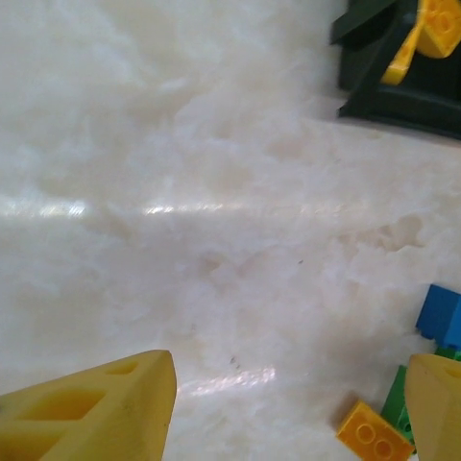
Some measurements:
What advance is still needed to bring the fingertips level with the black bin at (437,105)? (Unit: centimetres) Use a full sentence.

Measured along the approach axis, the fingertips are short of the black bin at (437,105) by 17.6 cm.

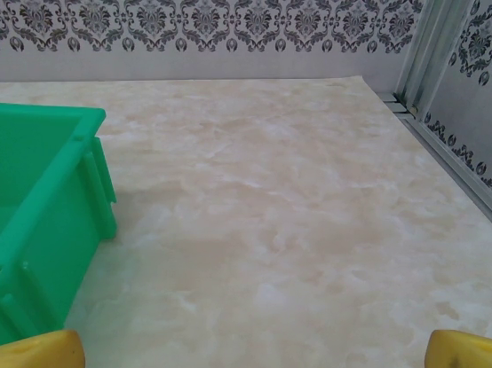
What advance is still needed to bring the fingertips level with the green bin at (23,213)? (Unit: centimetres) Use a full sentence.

Measured along the approach axis, the fingertips are short of the green bin at (23,213) by 6.3 cm.

